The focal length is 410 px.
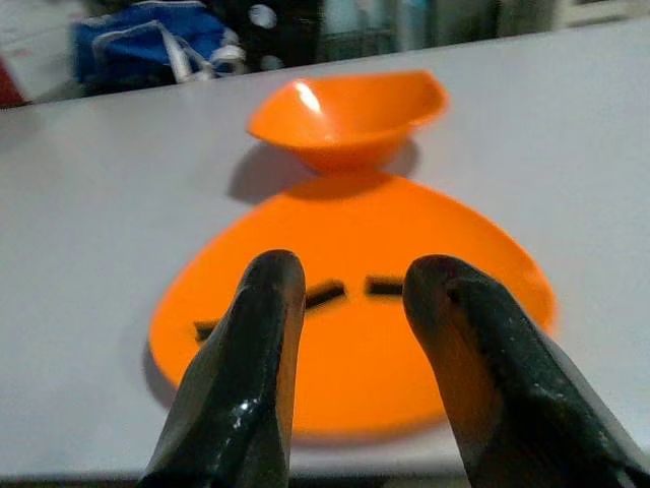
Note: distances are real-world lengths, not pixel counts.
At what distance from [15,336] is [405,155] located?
0.325 meters

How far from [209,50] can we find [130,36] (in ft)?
0.479

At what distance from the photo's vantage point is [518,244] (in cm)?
23.8

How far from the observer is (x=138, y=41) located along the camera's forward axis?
2.537 ft

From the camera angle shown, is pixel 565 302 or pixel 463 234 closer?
pixel 565 302

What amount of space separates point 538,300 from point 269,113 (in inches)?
11.16

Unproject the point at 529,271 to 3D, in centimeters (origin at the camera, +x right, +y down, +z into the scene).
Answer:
(11.1, 1.7, 22.2)

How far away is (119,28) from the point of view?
0.772 m

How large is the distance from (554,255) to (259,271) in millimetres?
219

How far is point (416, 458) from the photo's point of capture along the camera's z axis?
0.164 metres

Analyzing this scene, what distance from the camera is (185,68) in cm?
77.7

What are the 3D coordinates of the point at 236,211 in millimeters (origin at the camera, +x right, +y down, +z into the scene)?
(-74, -24, 343)

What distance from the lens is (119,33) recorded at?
30.16 inches

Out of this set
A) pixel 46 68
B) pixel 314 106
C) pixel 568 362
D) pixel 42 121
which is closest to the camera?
pixel 568 362

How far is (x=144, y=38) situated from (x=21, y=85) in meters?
0.272

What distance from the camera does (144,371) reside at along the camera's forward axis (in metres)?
0.220

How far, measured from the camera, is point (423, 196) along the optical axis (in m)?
0.302

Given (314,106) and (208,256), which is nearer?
(208,256)

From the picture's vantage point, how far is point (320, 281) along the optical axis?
0.253 meters

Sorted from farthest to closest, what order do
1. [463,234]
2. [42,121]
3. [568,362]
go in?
[42,121] → [463,234] → [568,362]

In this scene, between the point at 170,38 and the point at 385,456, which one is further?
the point at 170,38

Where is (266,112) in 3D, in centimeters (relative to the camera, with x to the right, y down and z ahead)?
(-5.5, -11.9, 38.4)

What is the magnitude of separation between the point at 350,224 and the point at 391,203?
0.036 meters
